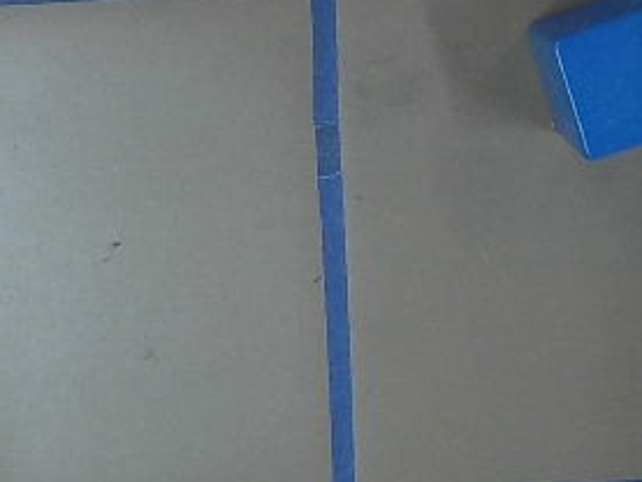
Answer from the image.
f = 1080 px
> The surface at (26, 346) is how far from the camera? (in inches)
18.8 in.
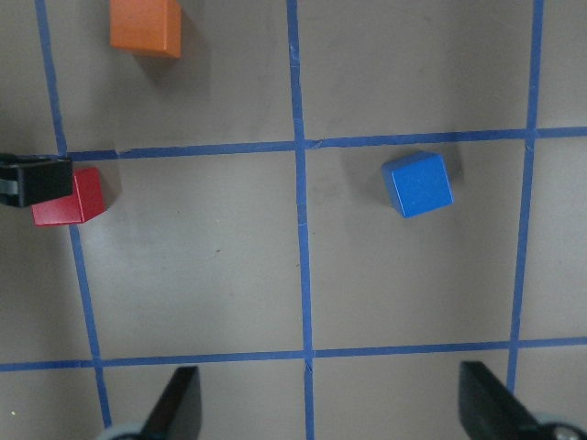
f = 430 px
> The surface at (28, 406) is how far from the camera? (in inches)
20.0 in.
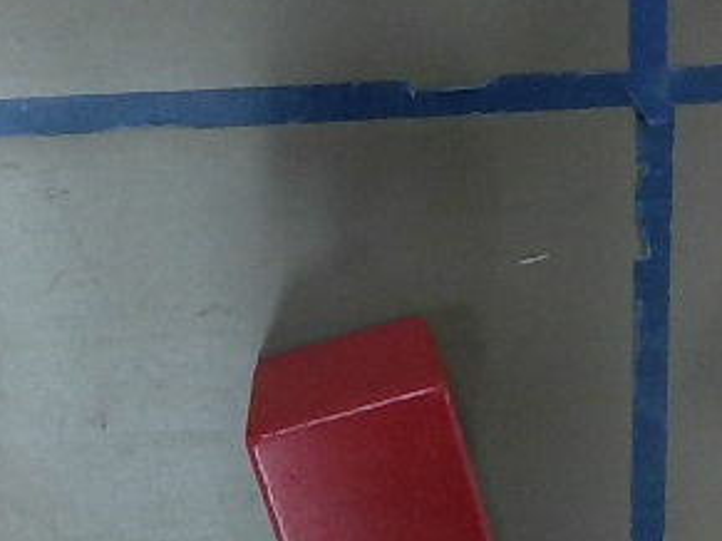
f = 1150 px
> The surface at (621, 85) is how far from the camera? (in inches)
11.7 in.
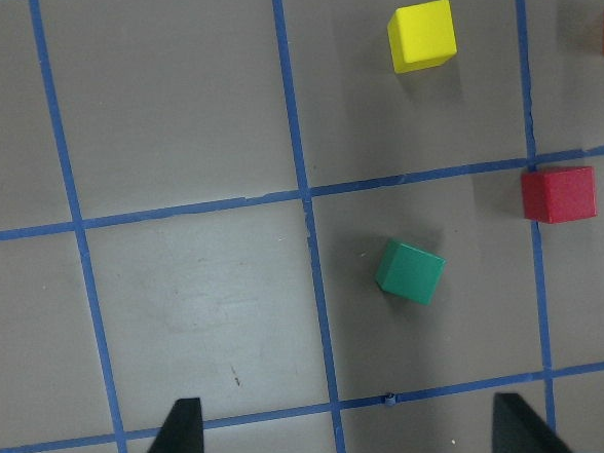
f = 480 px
> The surface at (22, 144) is how far from the camera? (in inches)
19.2 in.
